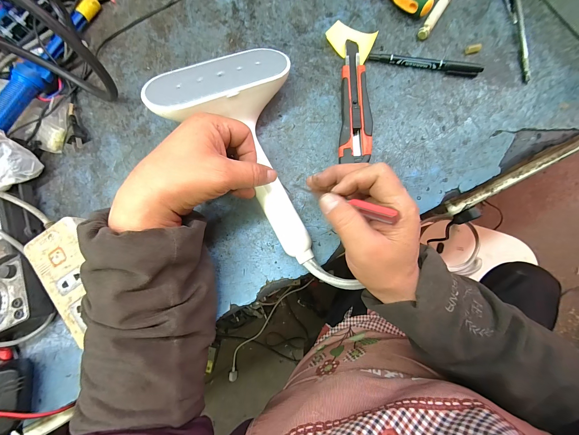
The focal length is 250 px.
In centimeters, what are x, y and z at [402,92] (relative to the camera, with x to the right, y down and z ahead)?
(14.6, -16.1, 31.6)

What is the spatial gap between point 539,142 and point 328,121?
0.25 metres

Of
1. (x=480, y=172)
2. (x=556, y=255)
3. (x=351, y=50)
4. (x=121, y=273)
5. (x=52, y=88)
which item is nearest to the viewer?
(x=121, y=273)

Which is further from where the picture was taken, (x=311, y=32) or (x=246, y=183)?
(x=311, y=32)

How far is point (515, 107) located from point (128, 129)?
1.673ft

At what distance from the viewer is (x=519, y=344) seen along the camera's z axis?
0.733ft

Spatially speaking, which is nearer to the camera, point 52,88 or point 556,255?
point 52,88

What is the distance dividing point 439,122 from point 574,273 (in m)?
1.21

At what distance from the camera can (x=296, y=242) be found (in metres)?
0.28

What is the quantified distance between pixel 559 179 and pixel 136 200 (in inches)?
59.80

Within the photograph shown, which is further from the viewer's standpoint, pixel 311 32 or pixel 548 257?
pixel 548 257

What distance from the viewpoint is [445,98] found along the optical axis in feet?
1.02

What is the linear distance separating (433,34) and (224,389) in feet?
4.16

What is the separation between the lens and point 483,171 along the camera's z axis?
11.44 inches

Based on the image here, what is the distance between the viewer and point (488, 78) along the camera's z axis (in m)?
0.31

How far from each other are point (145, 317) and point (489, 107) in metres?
0.44

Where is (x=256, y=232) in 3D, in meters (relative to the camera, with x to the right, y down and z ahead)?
(-0.042, 0.019, 0.309)

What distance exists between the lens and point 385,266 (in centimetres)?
21.1

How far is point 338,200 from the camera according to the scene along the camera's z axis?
0.22 metres

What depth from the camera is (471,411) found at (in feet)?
0.67

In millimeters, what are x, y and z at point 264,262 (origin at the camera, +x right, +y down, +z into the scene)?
(-31, 55, 301)

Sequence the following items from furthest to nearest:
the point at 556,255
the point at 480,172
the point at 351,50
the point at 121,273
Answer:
the point at 556,255, the point at 351,50, the point at 480,172, the point at 121,273

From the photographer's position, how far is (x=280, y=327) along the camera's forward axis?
3.445ft
